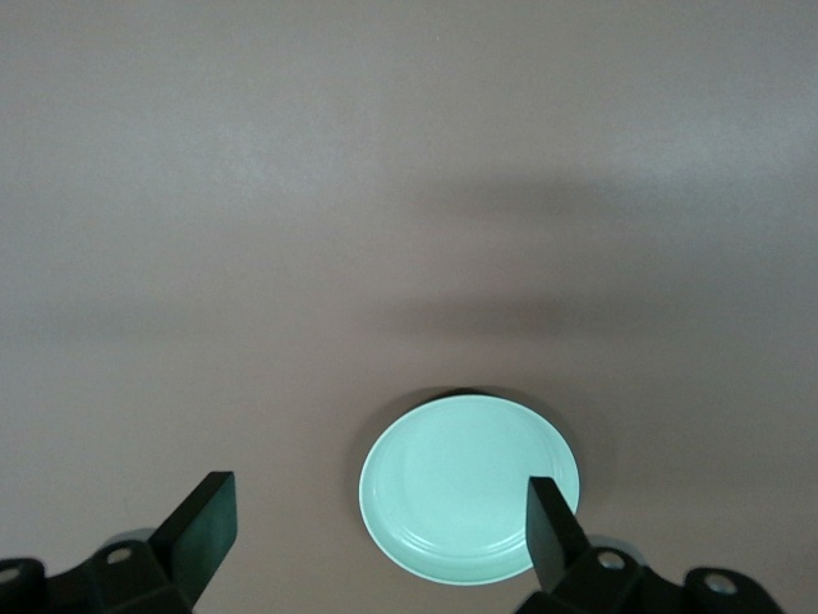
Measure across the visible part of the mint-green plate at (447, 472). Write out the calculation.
Real size ≈ 19.5 cm
Edge pixels: (403, 567), (528, 409)
Size in pixels = √((528 − 403)² + (567 − 409)²) = 201 px
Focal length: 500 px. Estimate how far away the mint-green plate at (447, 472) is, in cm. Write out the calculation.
Distance = focal length × real size / size in pixels = 500 × 19.5 / 201 = 48.5 cm
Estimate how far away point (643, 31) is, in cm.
37.2
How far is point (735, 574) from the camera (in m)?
0.097
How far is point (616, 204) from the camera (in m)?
0.406
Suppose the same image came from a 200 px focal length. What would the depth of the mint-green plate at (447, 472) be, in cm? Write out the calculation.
Distance = focal length × real size / size in pixels = 200 × 19.5 / 201 = 19.4 cm
